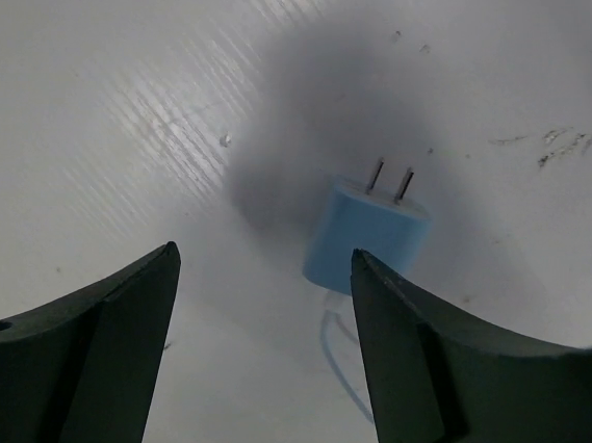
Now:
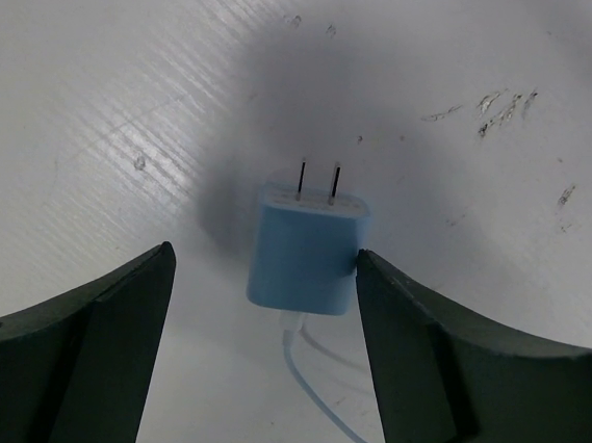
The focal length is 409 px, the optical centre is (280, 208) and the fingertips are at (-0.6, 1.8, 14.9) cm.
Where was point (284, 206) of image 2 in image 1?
[356, 197]
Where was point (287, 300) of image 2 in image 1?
[337, 282]
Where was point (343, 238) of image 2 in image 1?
[405, 235]
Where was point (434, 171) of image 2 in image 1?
[491, 190]
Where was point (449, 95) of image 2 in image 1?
[517, 124]
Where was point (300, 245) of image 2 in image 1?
[364, 235]
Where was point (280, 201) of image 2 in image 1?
[352, 192]
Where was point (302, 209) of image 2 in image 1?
[371, 203]
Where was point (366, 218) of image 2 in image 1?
[426, 222]
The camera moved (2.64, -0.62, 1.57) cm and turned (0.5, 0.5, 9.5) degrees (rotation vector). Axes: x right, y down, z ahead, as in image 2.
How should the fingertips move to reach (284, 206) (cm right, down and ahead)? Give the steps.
Same point in image 1: (356, 197)
Lens distortion: small
Without the rotation = (356, 197) rotated by (-0.5, -0.5, -9.5) degrees = (350, 188)
Parallax in x = 350 - 284 = 66 px
Pixels from centre = 350 - 280 = 70 px
Depth = (focal length * move right - pixels from centre * move ahead) / parallax = (409 * 2.64 - 70 * 1.57) / 66 = (1079.76 - 109.9) / 66 = 969.86 / 66 = 14.7 cm
Right of the camera = (x - centre x) * depth / focal length = (284 - 280) * 14.7 / 409 = 0.1 cm
Down from the camera = (y - centre y) * depth / focal length = (206 - 208) * 14.7 / 409 = -0.1 cm
From the fingertips = (right, down, depth) - fingertips = (0.1, -0.1, 14.7) - (-0.6, 1.8, 14.9) = (0.7, -1.9, -0.2) cm
Between the fingers? maybe
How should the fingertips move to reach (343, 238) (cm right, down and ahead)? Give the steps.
Same point in image 1: (405, 235)
Lens distortion: small
Without the rotation = (405, 235) rotated by (-0.5, -0.5, -9.5) degrees = (404, 218)
Parallax in x = 404 - 343 = 61 px
Pixels from centre = 404 - 280 = 124 px
Depth = (focal length * move right - pixels from centre * move ahead) / parallax = (409 * 2.64 - 124 * 1.57) / 61 = (1079.76 - 194.68) / 61 = 885.08 / 61 = 14.5 cm
Right of the camera = (x - centre x) * depth / focal length = (343 - 280) * 14.5 / 409 = 2.2 cm
Down from the camera = (y - centre y) * depth / focal length = (238 - 208) * 14.5 / 409 = 1.1 cm
From the fingertips = (right, down, depth) - fingertips = (2.2, 1.1, 14.5) - (-0.6, 1.8, 14.9) = (2.8, -0.7, -0.4) cm
Between the fingers? maybe
